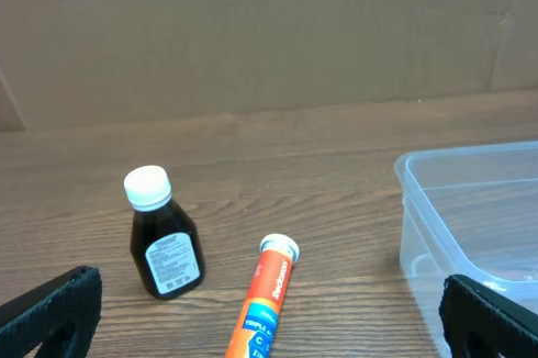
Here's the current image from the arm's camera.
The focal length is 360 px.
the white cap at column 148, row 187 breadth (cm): 3
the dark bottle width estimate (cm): 5
